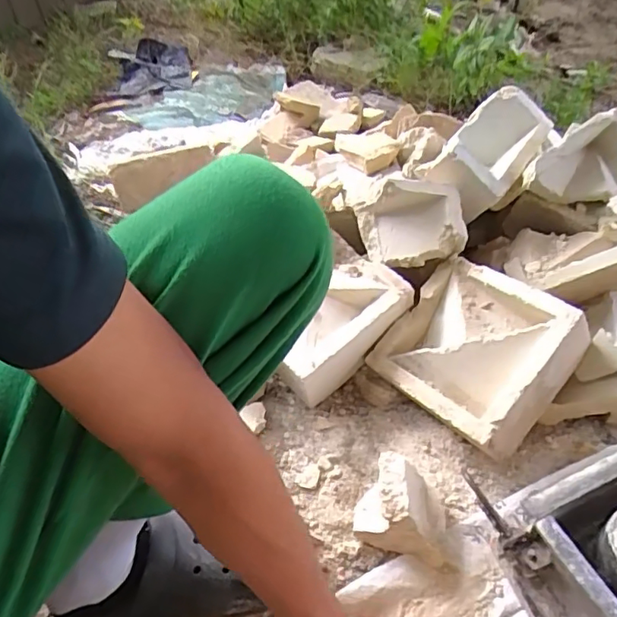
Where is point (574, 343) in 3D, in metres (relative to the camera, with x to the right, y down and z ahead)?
(0.317, 0.041, 0.653)

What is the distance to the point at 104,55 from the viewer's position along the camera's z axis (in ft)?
4.921

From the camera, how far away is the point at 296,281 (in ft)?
1.140

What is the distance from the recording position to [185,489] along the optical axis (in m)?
0.328

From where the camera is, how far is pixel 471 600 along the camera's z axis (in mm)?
571

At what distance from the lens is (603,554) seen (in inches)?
19.81

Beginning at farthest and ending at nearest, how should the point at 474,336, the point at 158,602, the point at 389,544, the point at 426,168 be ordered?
the point at 426,168 > the point at 474,336 > the point at 389,544 > the point at 158,602

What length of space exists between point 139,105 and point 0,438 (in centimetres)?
118.6

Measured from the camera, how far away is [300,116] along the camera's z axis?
1179 millimetres

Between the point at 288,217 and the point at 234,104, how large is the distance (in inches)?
44.11

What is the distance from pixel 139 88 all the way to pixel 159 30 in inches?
13.44

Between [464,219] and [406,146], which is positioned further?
[406,146]

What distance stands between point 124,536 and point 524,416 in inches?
17.58

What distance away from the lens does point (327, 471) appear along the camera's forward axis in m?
0.670

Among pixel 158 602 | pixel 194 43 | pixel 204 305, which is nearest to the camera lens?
pixel 204 305

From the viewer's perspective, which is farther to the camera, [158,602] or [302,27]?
[302,27]

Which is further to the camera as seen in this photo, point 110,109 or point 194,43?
point 194,43

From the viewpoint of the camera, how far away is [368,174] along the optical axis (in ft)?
2.816

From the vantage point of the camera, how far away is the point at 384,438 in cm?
70.8

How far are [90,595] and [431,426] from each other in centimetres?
42.9

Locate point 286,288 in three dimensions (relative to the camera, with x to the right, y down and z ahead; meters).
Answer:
(-0.014, -0.013, 0.350)

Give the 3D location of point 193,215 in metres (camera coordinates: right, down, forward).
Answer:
(-0.070, -0.056, 0.333)

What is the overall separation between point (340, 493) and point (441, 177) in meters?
0.433
